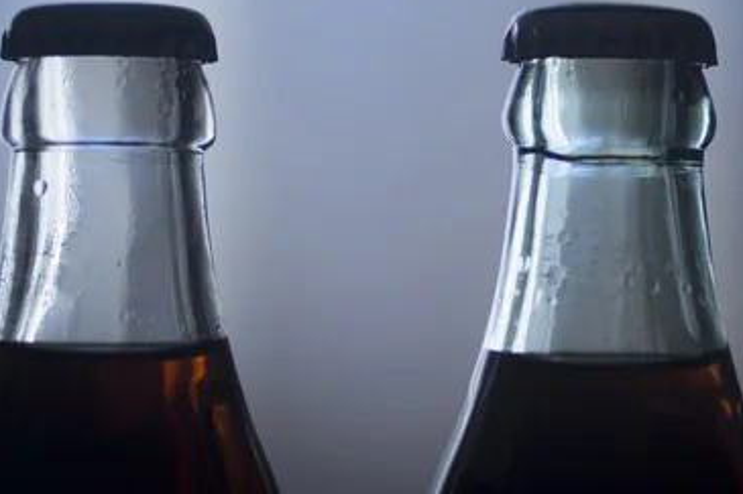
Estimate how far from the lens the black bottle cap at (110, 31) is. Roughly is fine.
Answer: 34 cm
